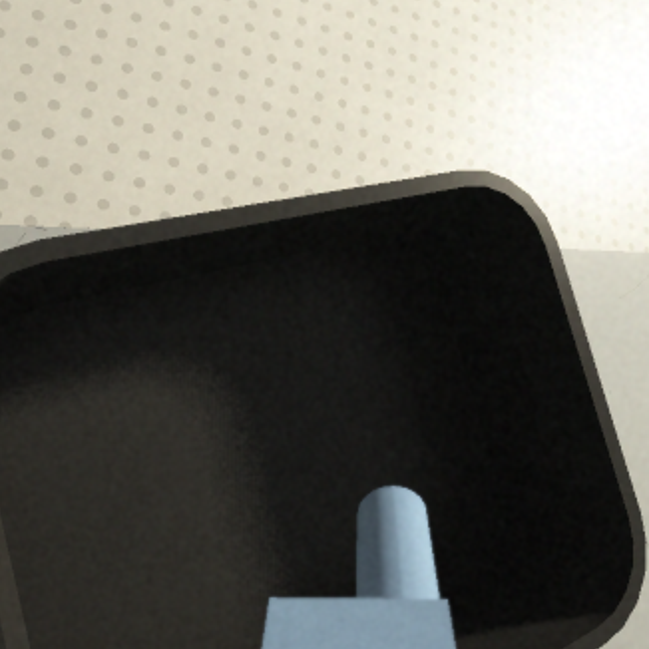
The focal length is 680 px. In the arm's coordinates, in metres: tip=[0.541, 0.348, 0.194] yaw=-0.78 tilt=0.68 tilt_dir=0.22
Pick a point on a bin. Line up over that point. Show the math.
Bin: pixel (257, 446)
Spot straight below the gripper: (267, 473)
Error right in the image ≈ -0.004 m
Error up in the image ≈ 0.010 m
Image right, in the arm's axes = (cos(yaw), sin(yaw)) = (cos(-0.78), sin(-0.78)) = (0.711, -0.703)
Image up, in the arm's axes = (-sin(yaw), cos(yaw)) = (0.703, 0.711)
Move = error right * image right + error up * image up = -0.004 * (0.711, -0.703) + 0.010 * (0.703, 0.711) = (0.004, 0.010) m
Goal = tip + move = (0.541, 0.348) + (0.004, 0.010) = (0.545, 0.358) m
Distance to move = sqrt(0.004^2 + 0.010^2) = 0.011 m
Lined up already (within 0.02 m)? 0.011 < 0.02, so yes
